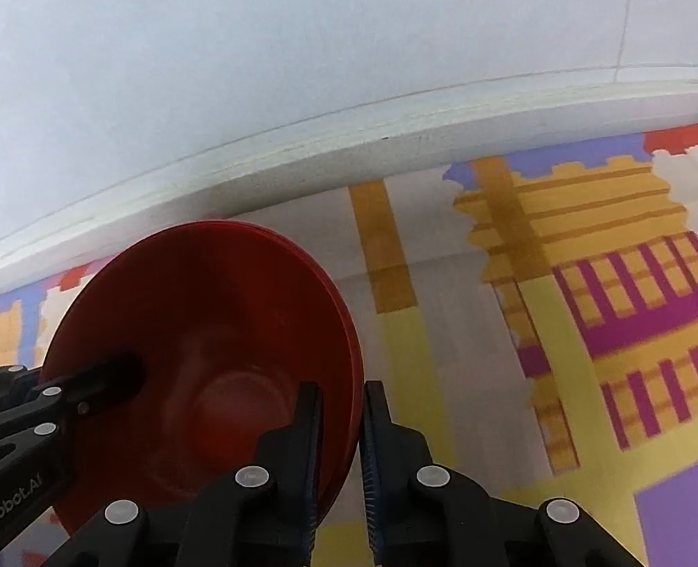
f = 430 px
the spot at [196, 398] further from lens than the spot at [690, 217]
Reply YES or NO.
NO.

the spot at [230, 421] further from lens than the spot at [378, 110]
Reply YES or NO.
NO.

How far off is the spot at [94, 349] from whoever took this picture? Answer in cm.
14.1

camera to the spot at [7, 76] distance pls
Answer in cm.
17.9

How far are the spot at [196, 398] and the spot at [7, 76] from each other? Answer in cm.
23.0

